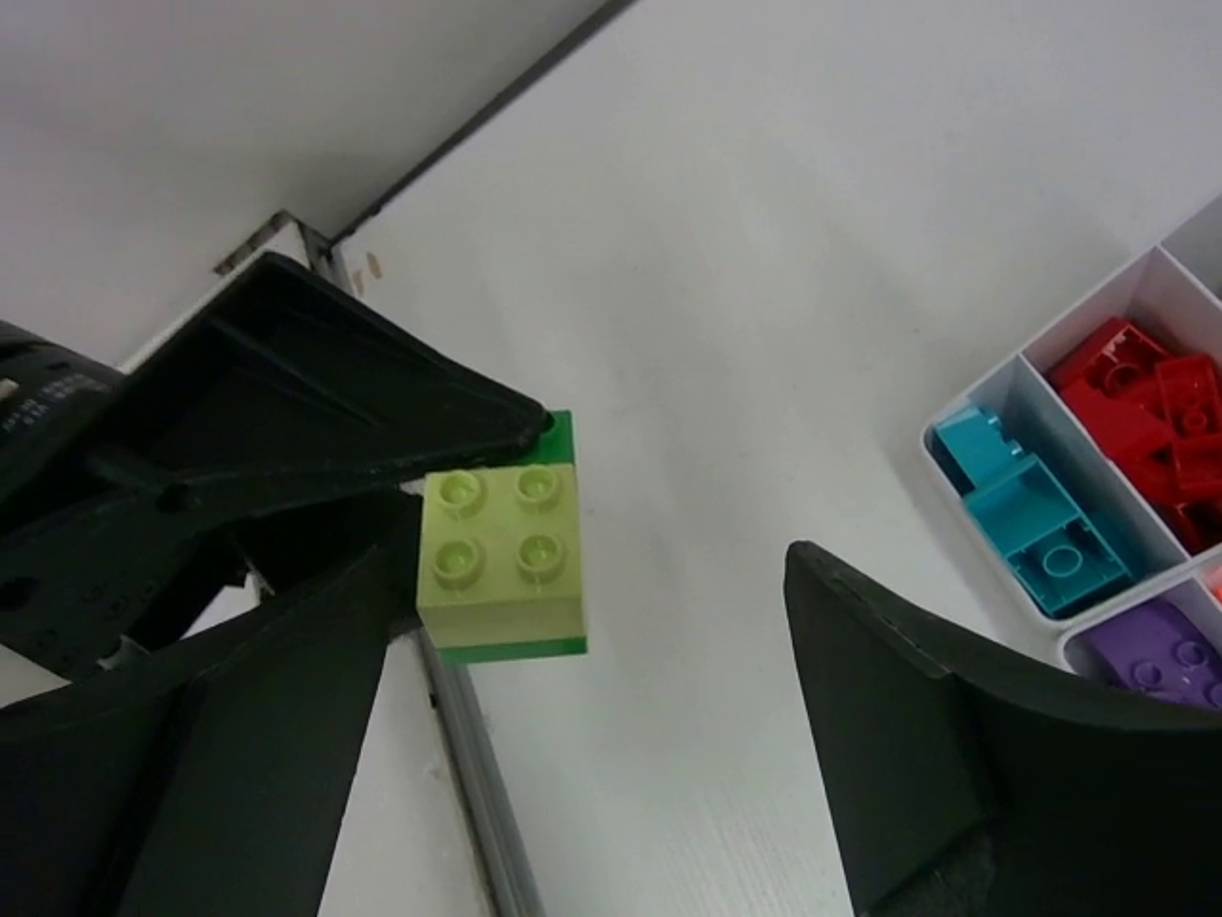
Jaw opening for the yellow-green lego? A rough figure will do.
3 centimetres

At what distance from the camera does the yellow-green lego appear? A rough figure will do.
15 centimetres

